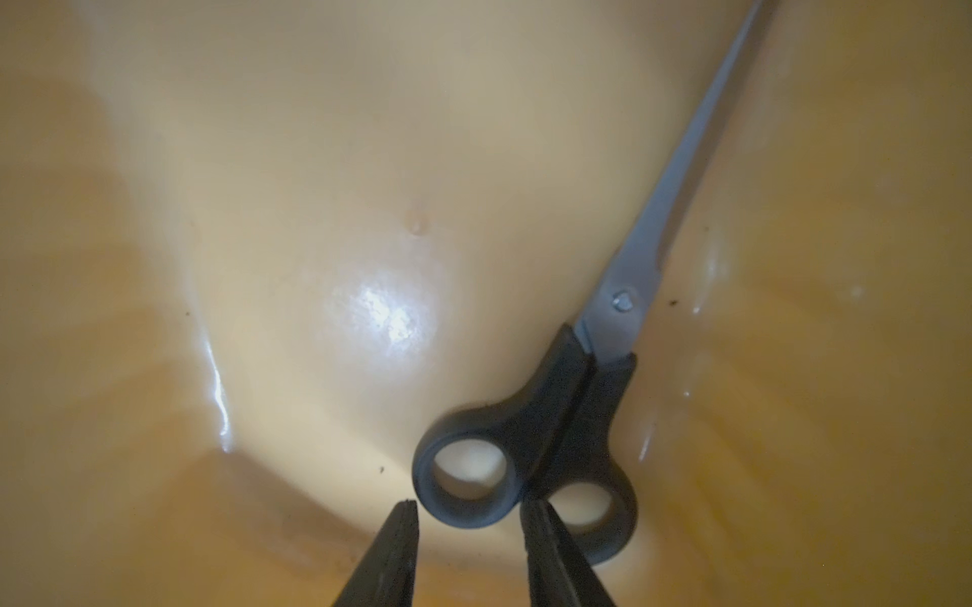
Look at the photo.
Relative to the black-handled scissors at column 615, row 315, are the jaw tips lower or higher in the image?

lower

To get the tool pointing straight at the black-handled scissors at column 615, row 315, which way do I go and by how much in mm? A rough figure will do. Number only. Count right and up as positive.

[+36, +47]

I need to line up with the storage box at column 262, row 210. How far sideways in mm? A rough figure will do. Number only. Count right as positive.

-56

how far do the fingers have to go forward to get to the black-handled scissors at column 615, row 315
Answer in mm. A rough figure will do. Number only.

17

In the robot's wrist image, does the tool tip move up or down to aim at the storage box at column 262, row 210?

up

